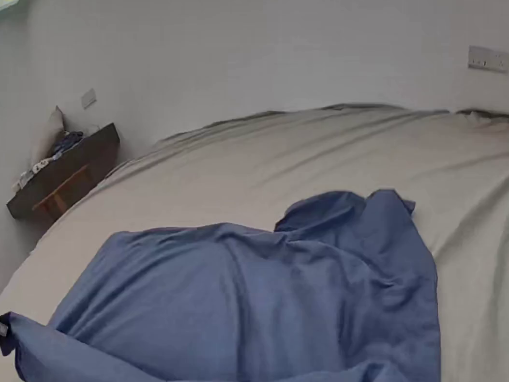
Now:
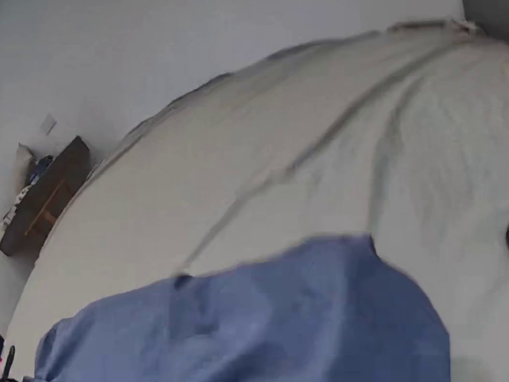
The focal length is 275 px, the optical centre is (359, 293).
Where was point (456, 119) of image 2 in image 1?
out of view
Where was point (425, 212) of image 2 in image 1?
out of view
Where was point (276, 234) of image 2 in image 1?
out of view
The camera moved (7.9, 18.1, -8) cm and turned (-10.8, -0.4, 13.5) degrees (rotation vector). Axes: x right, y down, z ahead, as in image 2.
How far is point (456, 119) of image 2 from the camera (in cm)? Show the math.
Match in image 1: out of view, so can't triangulate
Depth by eye ~ 33.1 cm
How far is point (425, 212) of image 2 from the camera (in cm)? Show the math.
Match in image 1: out of view, so can't triangulate
Depth by eye ~ 25.5 cm
